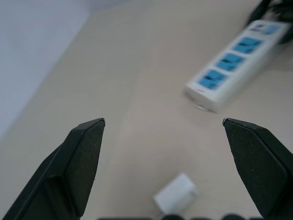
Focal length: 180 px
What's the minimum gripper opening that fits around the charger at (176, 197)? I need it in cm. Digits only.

3

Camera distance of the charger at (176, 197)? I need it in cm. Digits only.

21

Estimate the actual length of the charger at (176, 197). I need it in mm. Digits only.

48

